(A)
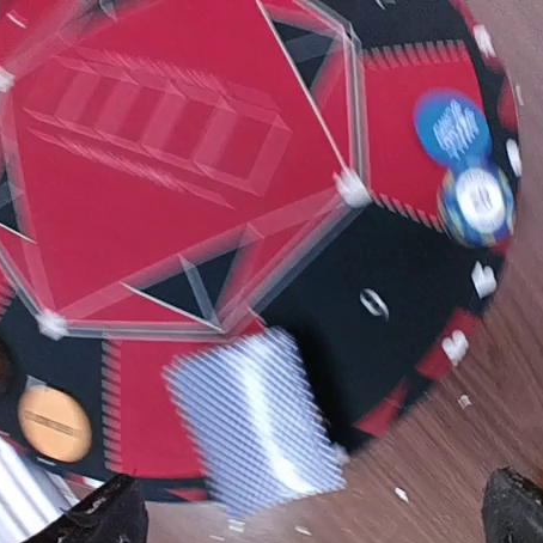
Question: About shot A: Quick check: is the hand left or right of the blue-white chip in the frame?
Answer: left

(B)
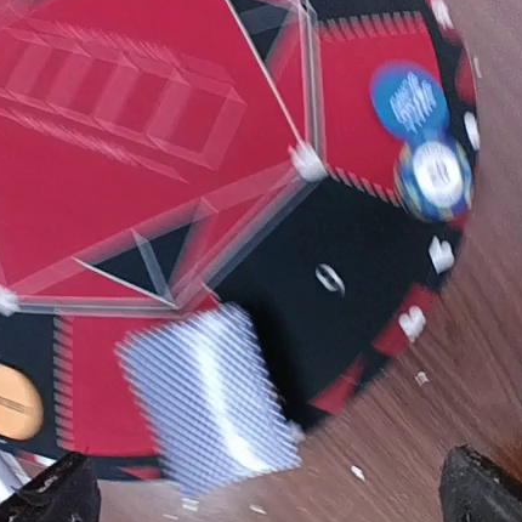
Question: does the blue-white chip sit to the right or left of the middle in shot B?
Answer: right

